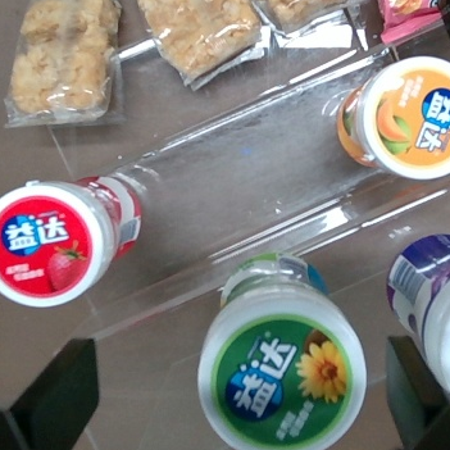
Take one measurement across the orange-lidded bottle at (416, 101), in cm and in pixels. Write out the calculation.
Physical size ≈ 5.4 cm
Endpoints: (394, 173), (431, 57)
Size in the image = √((431 − 394)² + (173 − 57)²) = 122 px
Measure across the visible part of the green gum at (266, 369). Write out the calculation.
Physical size ≈ 5.5 cm
Endpoints: (205, 417), (342, 313)
Size in the image = √((342 − 205)² + (417 − 313)²) = 172 px
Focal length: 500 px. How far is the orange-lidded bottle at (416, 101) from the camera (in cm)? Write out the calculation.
Distance = focal length × physical size ÷ size in the image = 500 × 5.4 ÷ 122 = 22.1 cm
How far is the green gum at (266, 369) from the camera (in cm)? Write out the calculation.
Distance = focal length × physical size ÷ size in the image = 500 × 5.5 ÷ 172 = 16.0 cm
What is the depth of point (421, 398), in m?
0.105
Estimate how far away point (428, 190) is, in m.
0.250
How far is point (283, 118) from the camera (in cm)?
38.2
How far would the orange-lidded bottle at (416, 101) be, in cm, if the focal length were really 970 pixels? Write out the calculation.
Distance = focal length × physical size ÷ size in the image = 970 × 5.4 ÷ 122 = 42.9 cm
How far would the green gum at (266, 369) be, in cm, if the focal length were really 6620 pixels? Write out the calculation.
Distance = focal length × physical size ÷ size in the image = 6620 × 5.5 ÷ 172 = 211.7 cm
